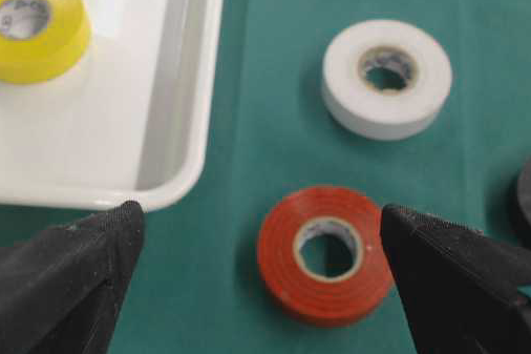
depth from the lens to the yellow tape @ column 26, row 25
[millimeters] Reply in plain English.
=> The yellow tape @ column 26, row 25 is at a depth of 425 millimetres.
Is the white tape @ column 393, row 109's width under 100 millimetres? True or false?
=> true
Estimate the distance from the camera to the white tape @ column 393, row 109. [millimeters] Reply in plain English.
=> The z-distance from the camera to the white tape @ column 393, row 109 is 389 millimetres.
